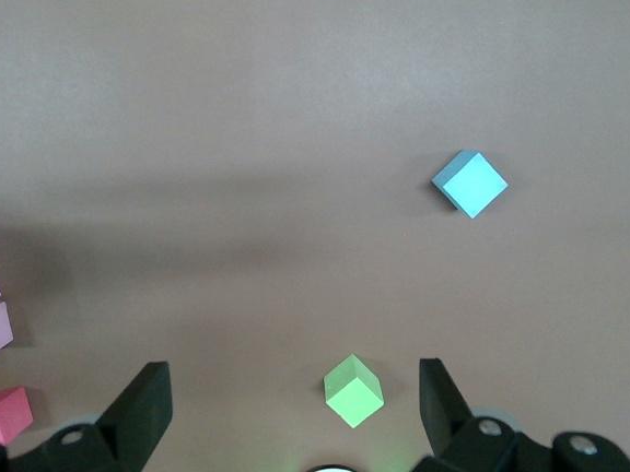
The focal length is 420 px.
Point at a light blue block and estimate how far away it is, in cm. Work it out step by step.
Pixel: (468, 181)
Edge pixels: (451, 162), (489, 202)
Apparent size = √((489 - 451)² + (202 - 162)²) = 55 px
Real size ≈ 7.2 cm
Depth = focal length · real size / apparent size = 420 · 7.2 / 55 = 55.0 cm
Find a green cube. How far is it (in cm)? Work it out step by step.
Pixel: (351, 387)
Edge pixels: (333, 368), (371, 414)
Apparent size = √((371 - 333)² + (414 - 368)²) = 60 px
Real size ≈ 8.2 cm
Depth = focal length · real size / apparent size = 420 · 8.2 / 60 = 57.4 cm
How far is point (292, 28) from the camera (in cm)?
53.7
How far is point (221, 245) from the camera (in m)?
0.60
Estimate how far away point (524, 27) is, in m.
0.54
